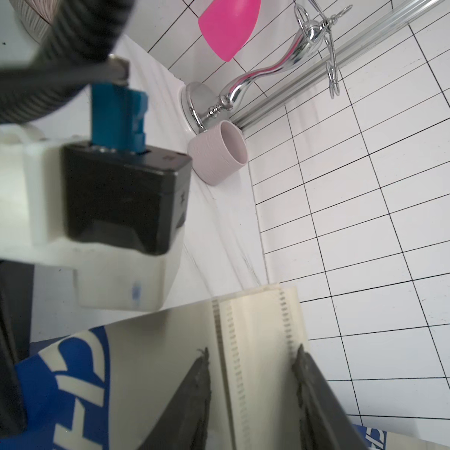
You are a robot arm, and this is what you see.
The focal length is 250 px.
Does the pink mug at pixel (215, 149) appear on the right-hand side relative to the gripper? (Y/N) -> N
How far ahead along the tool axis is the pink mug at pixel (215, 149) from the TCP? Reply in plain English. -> 16.5 inches.
